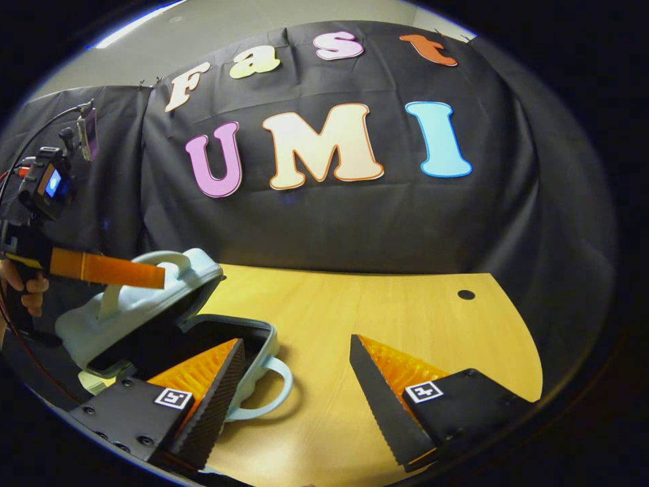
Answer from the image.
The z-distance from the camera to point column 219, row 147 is 67 centimetres.
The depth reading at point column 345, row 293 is 62 centimetres.
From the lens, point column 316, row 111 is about 61 centimetres away.
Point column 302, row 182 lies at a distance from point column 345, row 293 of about 42 centimetres.
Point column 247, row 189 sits 71 centimetres from the camera.
